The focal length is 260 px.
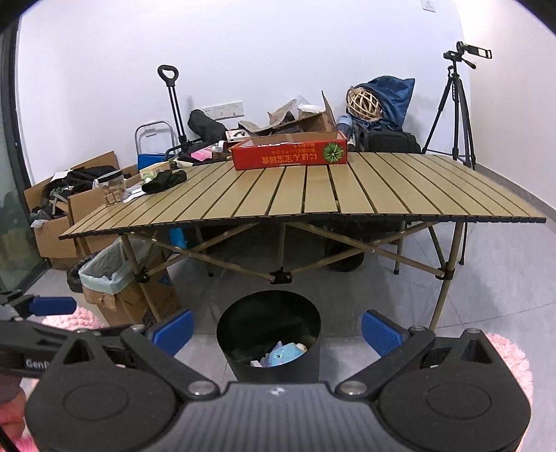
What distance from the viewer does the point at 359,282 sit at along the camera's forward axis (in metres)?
1.012

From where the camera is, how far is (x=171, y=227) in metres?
0.456

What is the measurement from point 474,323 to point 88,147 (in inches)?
99.50

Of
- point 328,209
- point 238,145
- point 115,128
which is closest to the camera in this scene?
point 328,209

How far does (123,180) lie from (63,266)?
50.45 inches

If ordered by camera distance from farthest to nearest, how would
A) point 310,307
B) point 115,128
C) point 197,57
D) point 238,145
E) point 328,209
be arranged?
1. point 115,128
2. point 197,57
3. point 238,145
4. point 310,307
5. point 328,209

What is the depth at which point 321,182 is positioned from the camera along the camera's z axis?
55.6cm

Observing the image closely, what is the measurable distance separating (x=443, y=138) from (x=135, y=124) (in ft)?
6.524

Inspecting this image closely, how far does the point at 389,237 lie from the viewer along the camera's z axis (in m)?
0.511

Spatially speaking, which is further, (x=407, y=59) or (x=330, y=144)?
(x=407, y=59)

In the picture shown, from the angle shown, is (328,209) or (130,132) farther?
(130,132)

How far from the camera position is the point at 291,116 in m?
1.052

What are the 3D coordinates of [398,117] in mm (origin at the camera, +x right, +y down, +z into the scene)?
(590, -660, 1056)

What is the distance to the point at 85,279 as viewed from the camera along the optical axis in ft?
2.039

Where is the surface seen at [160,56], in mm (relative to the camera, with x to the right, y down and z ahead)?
(-739, -1211, 1143)

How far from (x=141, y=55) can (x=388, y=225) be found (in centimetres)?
181.2

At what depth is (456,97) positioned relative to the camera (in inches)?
34.73

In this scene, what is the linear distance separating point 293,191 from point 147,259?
19.11 inches

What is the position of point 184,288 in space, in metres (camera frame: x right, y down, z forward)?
(-0.432, 0.168, 1.111)

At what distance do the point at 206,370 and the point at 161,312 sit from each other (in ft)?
0.806

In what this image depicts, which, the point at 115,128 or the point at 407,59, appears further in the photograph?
the point at 115,128

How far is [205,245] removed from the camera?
0.573 meters

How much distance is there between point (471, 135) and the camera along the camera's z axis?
3.066ft
